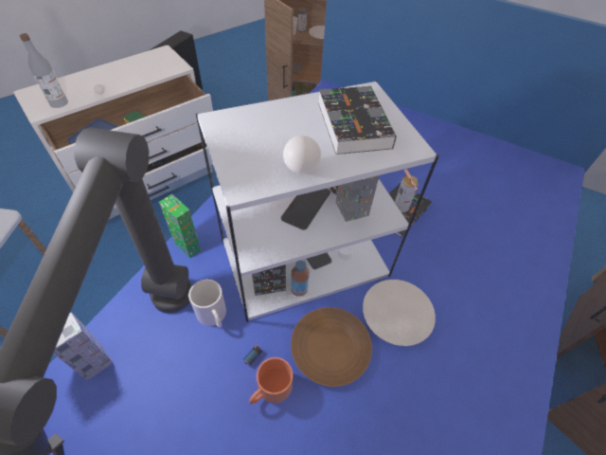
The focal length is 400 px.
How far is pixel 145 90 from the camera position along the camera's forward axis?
1.954 metres

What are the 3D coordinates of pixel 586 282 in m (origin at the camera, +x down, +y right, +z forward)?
(0.289, 1.507, 2.110)

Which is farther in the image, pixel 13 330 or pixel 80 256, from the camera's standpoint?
pixel 80 256

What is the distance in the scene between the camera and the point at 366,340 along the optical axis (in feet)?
3.568

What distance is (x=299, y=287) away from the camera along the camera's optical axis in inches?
44.23

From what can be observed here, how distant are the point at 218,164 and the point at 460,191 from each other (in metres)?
1.009

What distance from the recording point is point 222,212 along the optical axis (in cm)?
103.9

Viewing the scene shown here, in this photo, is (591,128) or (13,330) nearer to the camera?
(13,330)

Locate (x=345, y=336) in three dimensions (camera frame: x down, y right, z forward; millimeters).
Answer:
(302, 118, 1108)

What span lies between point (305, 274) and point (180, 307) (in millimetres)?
369

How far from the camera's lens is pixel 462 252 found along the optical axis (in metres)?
1.303

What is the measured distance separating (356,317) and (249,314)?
0.995 feet

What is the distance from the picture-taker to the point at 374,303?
1167 millimetres

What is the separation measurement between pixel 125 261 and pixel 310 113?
156.3 cm

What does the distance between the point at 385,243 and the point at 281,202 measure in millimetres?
430

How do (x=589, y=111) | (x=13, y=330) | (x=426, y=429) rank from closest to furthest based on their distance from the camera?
1. (x=13, y=330)
2. (x=426, y=429)
3. (x=589, y=111)

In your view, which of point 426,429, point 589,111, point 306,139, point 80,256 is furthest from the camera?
point 589,111

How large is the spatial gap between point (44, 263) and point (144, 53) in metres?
1.739

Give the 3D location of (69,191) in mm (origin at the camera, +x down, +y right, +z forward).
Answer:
(-211, -1390, 2364)

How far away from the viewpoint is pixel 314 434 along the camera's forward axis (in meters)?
0.956

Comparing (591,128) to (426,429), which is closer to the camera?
(426,429)

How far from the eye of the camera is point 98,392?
3.267 feet

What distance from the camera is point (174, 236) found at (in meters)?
1.229
